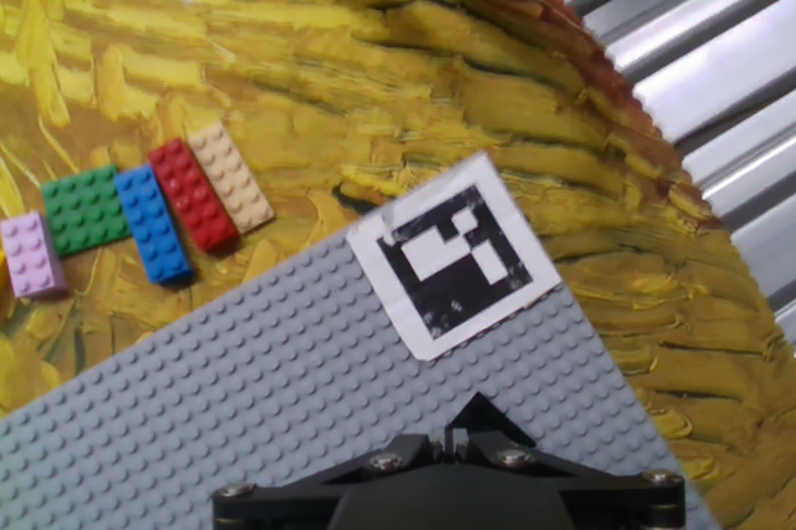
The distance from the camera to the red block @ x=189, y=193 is 28 centimeters.
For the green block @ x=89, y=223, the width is 3 centimeters.
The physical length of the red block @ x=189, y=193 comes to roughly 5 centimeters.
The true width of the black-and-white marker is 7 centimeters.
